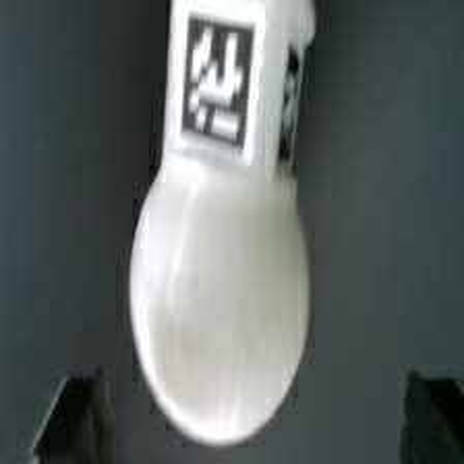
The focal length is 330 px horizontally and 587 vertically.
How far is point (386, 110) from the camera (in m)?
0.141
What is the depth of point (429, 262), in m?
0.156
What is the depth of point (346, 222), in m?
0.150
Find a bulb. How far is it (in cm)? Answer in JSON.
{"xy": [220, 286], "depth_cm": 8.7}
